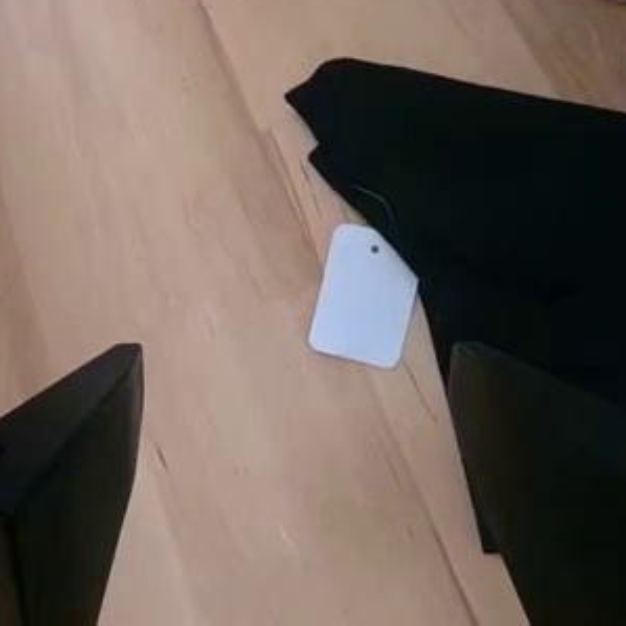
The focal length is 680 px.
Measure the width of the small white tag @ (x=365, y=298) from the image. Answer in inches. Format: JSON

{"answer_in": 1.5}

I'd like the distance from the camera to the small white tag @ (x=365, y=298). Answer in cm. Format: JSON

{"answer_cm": 26.3}

